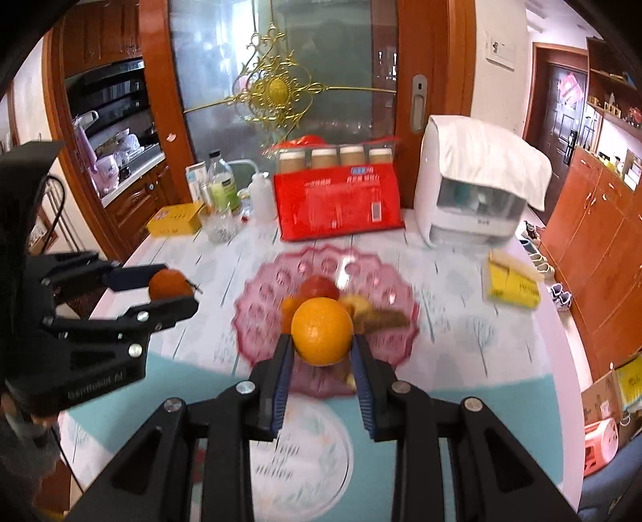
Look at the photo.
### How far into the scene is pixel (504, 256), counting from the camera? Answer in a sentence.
The range from the camera to pixel (504, 256) is 38.9 cm.

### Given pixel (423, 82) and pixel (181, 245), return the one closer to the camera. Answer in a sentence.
Weighing pixel (423, 82) against pixel (181, 245) for camera distance, the nearer is pixel (423, 82).

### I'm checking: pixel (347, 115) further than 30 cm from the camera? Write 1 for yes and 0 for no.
1

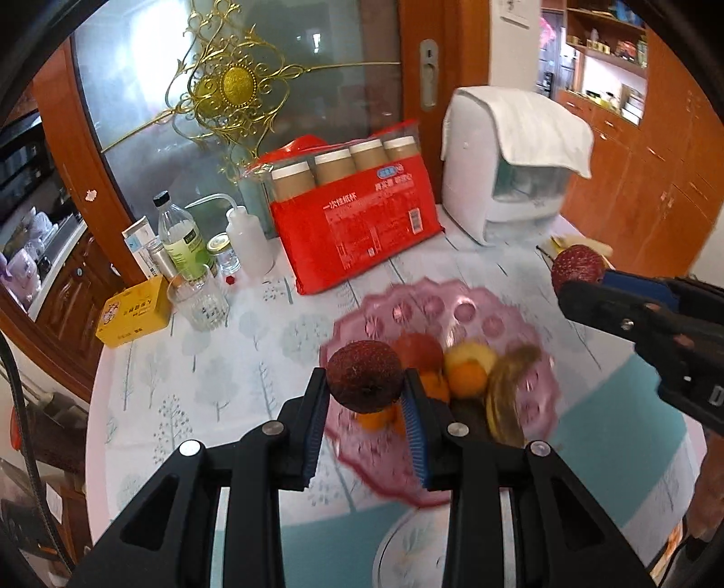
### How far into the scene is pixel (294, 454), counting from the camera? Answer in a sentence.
The range from the camera to pixel (294, 454) is 7.2 cm.

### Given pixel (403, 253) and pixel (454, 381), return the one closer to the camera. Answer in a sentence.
Weighing pixel (403, 253) against pixel (454, 381) for camera distance, the nearer is pixel (454, 381).

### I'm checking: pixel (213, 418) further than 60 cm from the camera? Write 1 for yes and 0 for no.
0

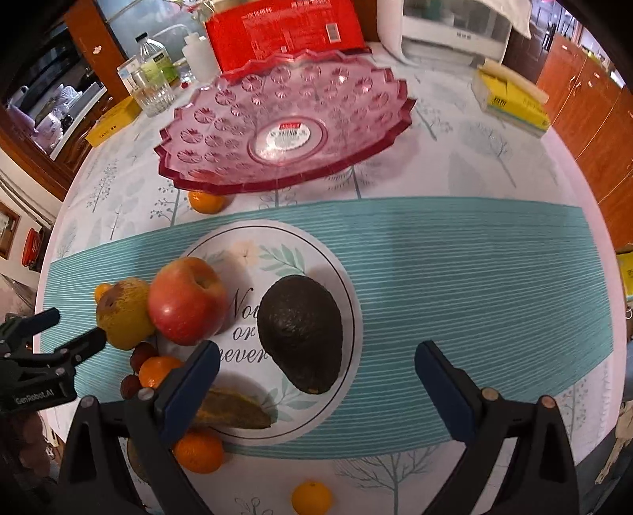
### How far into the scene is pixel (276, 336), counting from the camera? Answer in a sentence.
The range from the camera to pixel (276, 336) is 14.5 cm.

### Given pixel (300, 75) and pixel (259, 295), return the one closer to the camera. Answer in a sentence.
Weighing pixel (300, 75) against pixel (259, 295) for camera distance, the nearer is pixel (259, 295).

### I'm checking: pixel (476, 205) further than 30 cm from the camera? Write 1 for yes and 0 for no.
0

